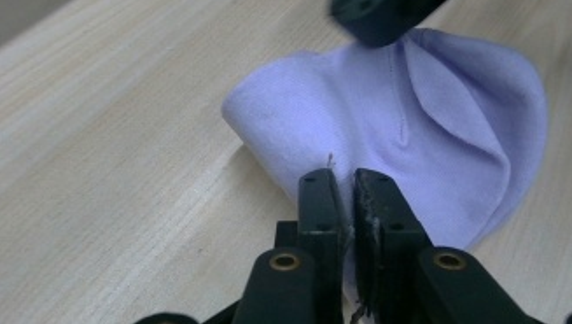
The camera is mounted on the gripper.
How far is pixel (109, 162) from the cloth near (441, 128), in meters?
0.112 meters
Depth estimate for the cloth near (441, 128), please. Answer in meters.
0.118 meters
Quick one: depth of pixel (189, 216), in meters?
0.130 meters
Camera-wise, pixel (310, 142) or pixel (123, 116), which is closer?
Pixel (310, 142)
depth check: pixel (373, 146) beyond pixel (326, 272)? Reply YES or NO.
YES
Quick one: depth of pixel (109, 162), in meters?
0.135 meters
